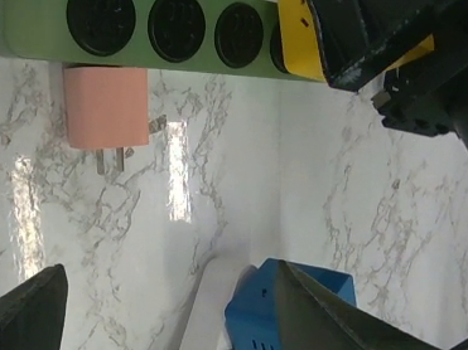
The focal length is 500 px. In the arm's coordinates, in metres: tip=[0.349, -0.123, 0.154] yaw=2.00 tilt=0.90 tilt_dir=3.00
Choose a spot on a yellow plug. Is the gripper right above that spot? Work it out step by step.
Yellow plug: at (300, 33)
Going straight down, the gripper lands at: (22, 213)
Offset right in the image ≈ 0.138 m
Offset up in the image ≈ 0.096 m
Image right, in the arm's axes = (cos(yaw), sin(yaw)) = (cos(2.00), sin(2.00)) = (-0.416, 0.909)
Image up, in the arm's axes = (-sin(yaw), cos(yaw)) = (-0.909, -0.416)
Move = offset right × image right + offset up × image up = 0.138 × (-0.416, 0.909) + 0.096 × (-0.909, -0.416) = (-0.145, 0.086) m
Goal = tip + move = (0.349, -0.123) + (-0.145, 0.086) = (0.204, -0.037) m
Distance to move = √((-0.145)² + 0.086²) = 0.169 m
Lined up (within 0.02 m)? 0.169 ≥ 0.02, so no
